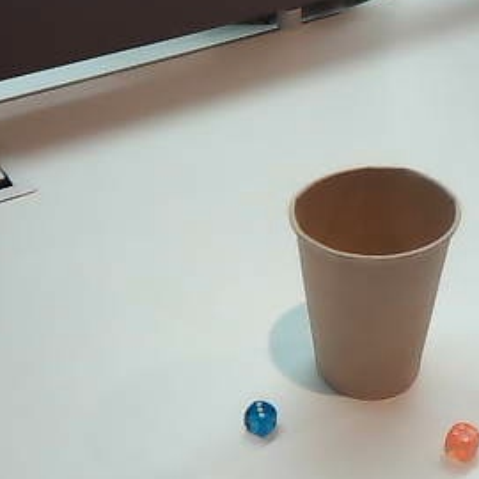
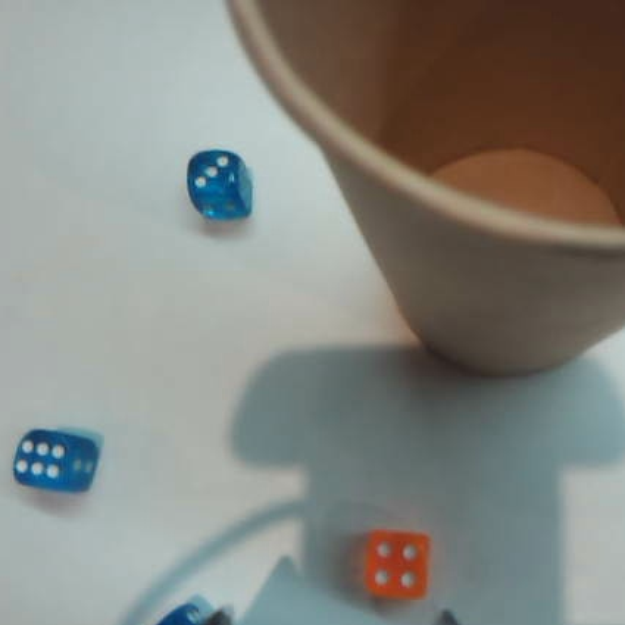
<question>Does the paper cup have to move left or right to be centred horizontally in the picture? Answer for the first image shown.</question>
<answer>left</answer>
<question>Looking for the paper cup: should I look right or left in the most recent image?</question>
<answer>right</answer>
